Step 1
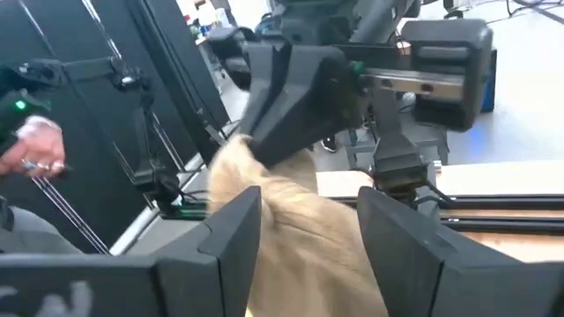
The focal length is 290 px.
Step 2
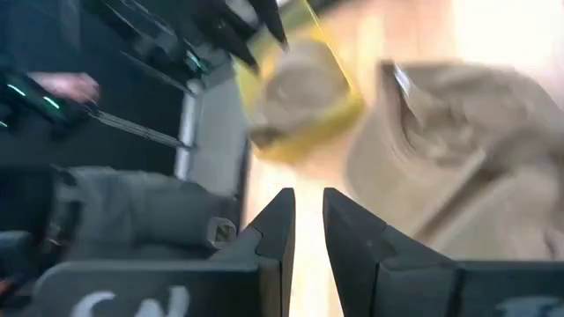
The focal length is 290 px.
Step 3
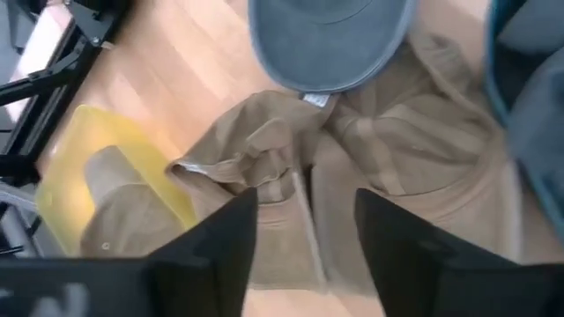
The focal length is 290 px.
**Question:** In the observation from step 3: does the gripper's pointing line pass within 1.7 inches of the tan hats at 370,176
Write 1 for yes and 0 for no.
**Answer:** 0

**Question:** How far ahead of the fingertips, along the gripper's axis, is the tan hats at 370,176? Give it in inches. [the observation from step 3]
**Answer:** That'd be 6.9 inches.

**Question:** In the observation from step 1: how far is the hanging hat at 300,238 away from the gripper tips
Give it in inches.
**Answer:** About 1.2 inches.

